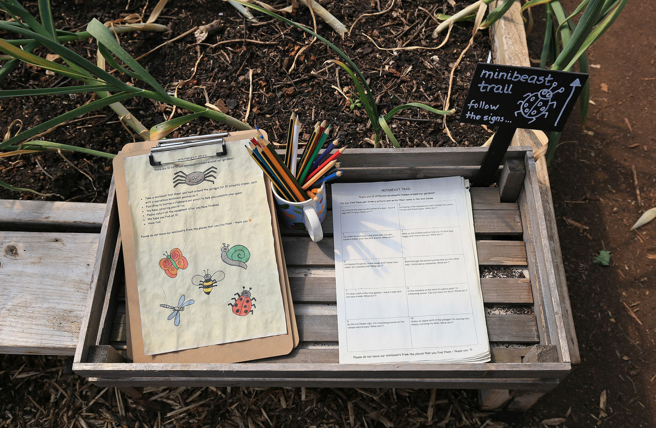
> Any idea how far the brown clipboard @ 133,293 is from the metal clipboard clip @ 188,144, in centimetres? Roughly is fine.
Roughly 24 centimeters.
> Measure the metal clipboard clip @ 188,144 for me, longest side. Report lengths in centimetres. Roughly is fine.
Roughly 13 centimeters.
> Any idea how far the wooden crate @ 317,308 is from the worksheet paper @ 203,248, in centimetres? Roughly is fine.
Roughly 19 centimeters.
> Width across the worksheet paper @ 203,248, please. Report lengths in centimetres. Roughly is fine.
Roughly 20 centimeters.
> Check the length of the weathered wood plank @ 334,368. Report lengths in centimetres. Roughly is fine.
Roughly 64 centimeters.
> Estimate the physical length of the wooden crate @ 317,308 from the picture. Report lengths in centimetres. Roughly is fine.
Roughly 68 centimeters.
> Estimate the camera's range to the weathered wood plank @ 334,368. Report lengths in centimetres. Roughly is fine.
Roughly 82 centimeters.
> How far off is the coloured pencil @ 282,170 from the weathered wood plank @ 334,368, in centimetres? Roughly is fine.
Roughly 28 centimeters.
